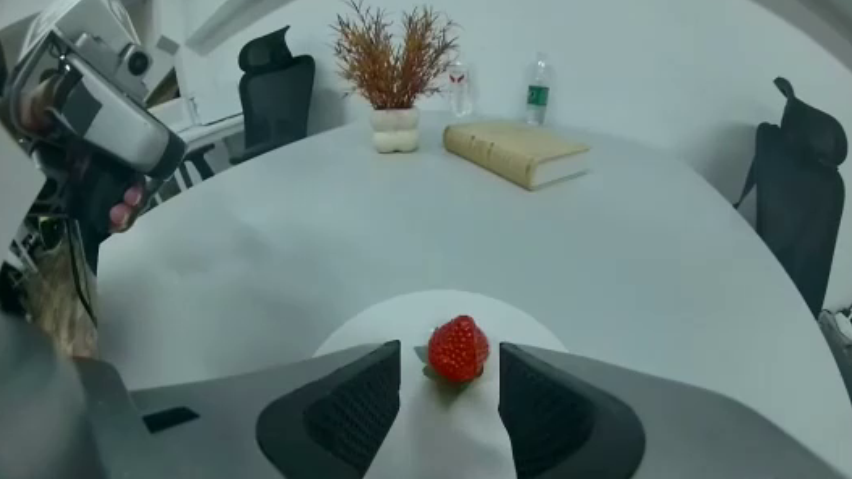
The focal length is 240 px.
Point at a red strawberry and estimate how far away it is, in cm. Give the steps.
Position in the image: (459, 348)
Edges: (442, 324), (473, 379)
Apparent span = √((473 - 442)² + (379 - 324)²) = 63 px
Actual span ≈ 3.2 cm
Distance = focal length × actual span / apparent span = 240 × 3.2 / 63 = 12.2 cm
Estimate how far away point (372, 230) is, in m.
0.239
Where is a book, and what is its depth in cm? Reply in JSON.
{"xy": [514, 156], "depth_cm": 32.3}
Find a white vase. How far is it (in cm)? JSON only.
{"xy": [393, 117], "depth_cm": 40.9}
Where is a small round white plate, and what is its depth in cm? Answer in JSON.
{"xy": [356, 327], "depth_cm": 14.0}
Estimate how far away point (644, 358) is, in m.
0.121
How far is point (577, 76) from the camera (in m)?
0.620
